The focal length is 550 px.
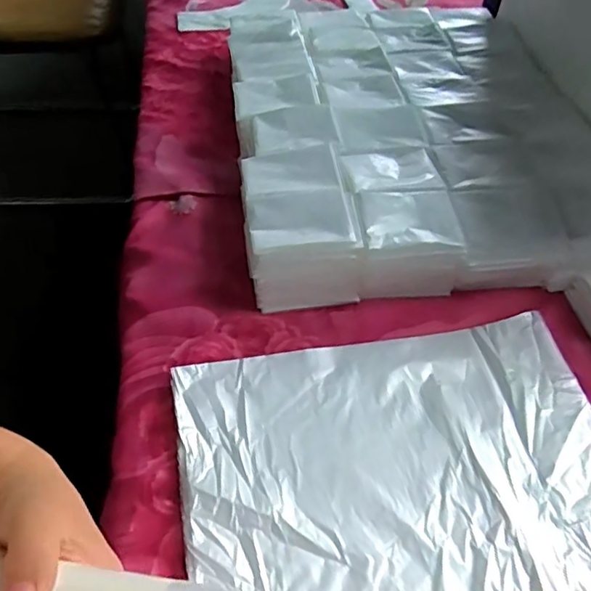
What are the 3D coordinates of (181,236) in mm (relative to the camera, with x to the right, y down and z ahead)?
(-109, -57, 531)

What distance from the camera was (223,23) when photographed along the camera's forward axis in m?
0.815

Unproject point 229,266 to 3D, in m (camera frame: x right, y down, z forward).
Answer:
(-0.060, -0.026, 0.499)

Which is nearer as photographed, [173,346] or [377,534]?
[377,534]

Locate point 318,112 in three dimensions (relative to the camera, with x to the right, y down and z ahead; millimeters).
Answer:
(23, -182, 552)

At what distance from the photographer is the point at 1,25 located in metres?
1.189

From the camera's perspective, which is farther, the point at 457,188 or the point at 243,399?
the point at 457,188

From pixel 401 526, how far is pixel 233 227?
30.4cm

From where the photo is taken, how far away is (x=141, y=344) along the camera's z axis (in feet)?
1.492

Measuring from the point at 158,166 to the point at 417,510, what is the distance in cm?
43.8

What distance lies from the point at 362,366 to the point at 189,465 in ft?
0.501

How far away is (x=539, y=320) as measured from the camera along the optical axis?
471mm

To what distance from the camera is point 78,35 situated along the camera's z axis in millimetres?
1247

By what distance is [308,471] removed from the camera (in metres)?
0.386

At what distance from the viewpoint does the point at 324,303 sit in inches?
18.94

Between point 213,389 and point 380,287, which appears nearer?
point 213,389

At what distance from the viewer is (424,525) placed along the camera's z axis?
1.197 feet

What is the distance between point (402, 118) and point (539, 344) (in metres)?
0.257

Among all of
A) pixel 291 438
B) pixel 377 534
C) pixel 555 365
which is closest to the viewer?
pixel 377 534

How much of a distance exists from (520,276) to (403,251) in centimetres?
12.4

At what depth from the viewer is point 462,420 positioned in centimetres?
41.6

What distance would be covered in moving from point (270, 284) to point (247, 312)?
0.032 metres

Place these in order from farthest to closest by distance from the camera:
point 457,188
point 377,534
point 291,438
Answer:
point 457,188
point 291,438
point 377,534
